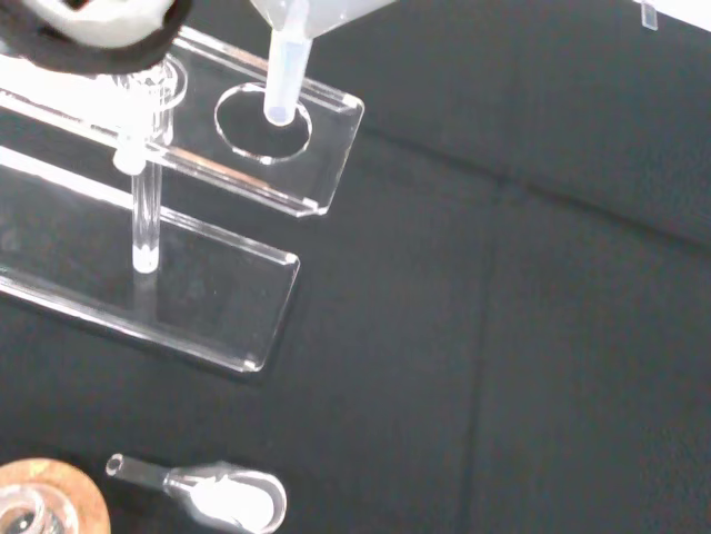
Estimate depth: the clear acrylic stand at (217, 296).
48 centimeters
